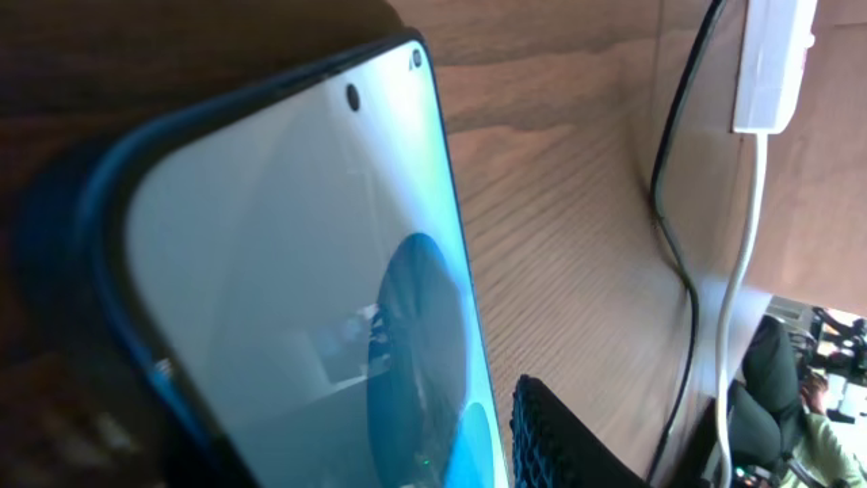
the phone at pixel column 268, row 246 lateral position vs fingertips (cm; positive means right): -2.2
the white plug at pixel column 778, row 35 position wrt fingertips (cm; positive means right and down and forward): [+19.9, -7.0, +21.1]
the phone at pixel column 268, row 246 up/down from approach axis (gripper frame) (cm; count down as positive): -4.6
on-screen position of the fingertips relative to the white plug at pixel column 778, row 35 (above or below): below
